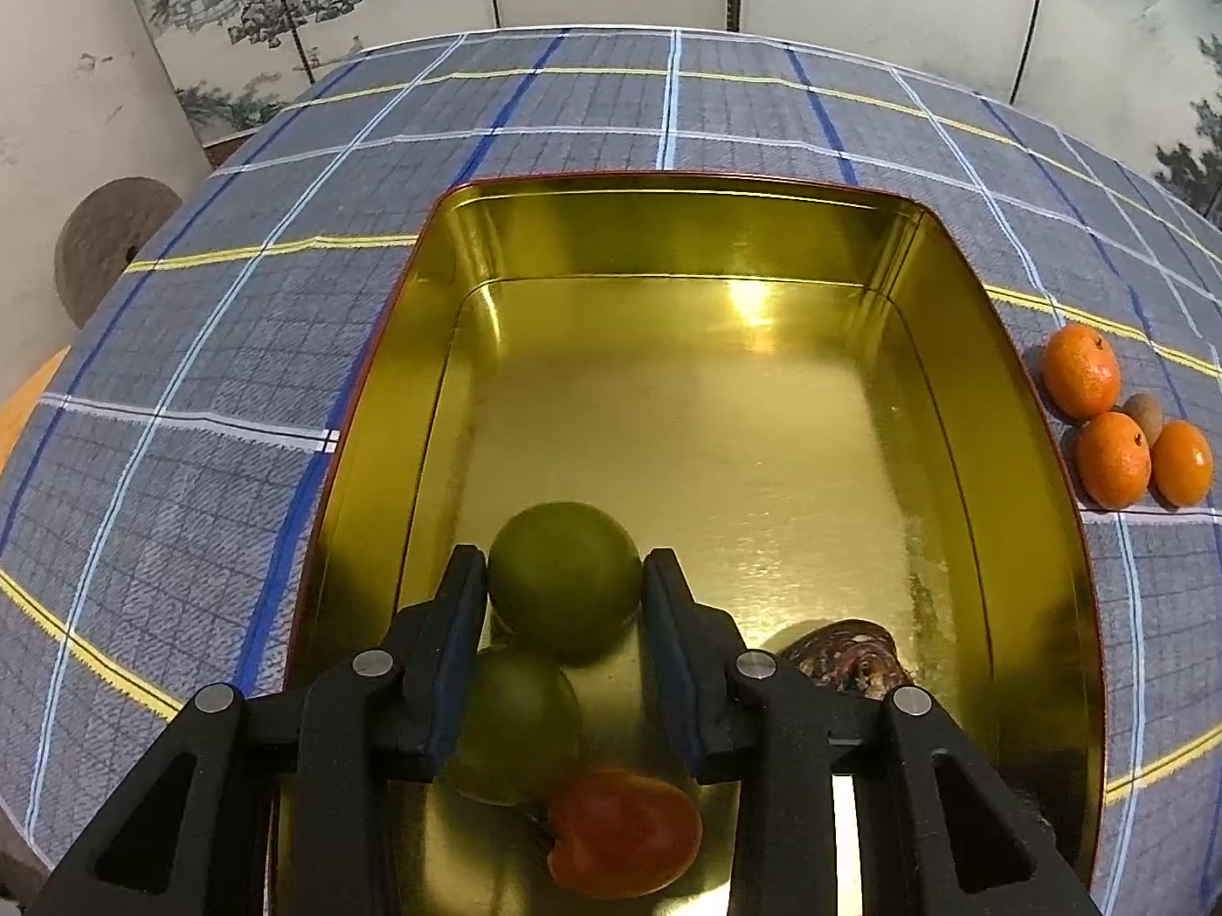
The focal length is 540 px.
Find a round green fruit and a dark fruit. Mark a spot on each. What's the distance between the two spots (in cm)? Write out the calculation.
Round green fruit: at (563, 588), depth ≈ 10.1 cm
Dark fruit: at (852, 665), depth ≈ 9.8 cm
Difference in the image plane ≈ 6.9 cm
Depth difference = 10.1 − 9.8 = 0.3 cm
Straight-line distance = √(difference in the image plane² + depth difference²) = √(6.9² + 0.3²) = 6.9 cm
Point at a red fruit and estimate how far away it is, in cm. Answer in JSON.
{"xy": [622, 836], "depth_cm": 8.2}
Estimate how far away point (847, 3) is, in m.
0.520
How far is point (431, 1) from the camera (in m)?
0.815
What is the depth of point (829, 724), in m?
0.063
